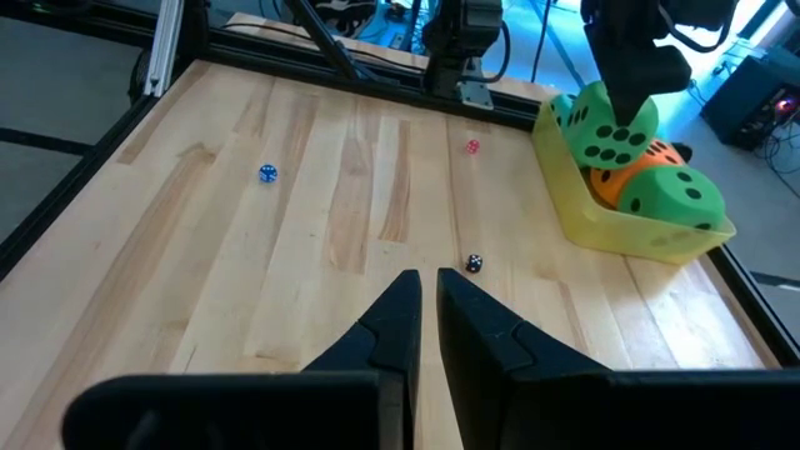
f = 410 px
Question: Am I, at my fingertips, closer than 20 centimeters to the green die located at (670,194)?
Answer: no

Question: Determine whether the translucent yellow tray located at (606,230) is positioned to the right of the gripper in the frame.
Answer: yes

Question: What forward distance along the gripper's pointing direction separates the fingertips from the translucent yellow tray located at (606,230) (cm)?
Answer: The translucent yellow tray located at (606,230): 33.0 centimeters.

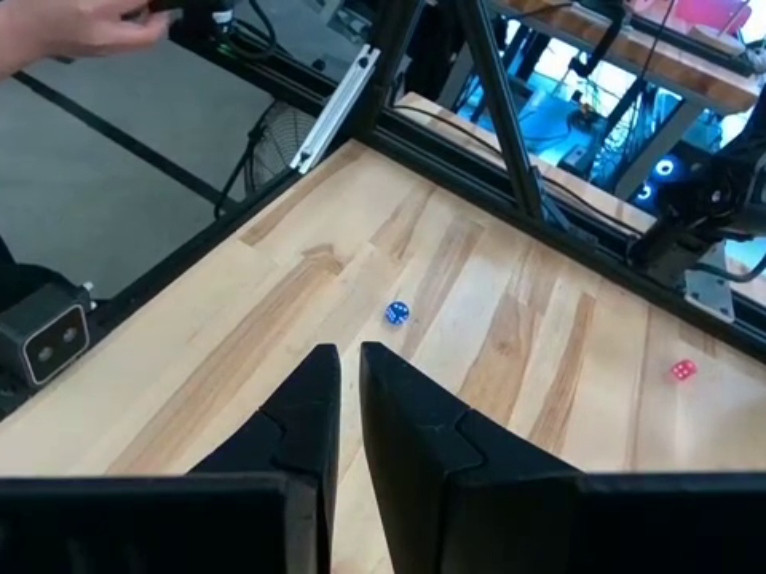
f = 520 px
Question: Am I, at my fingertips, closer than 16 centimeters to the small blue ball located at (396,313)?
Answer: no

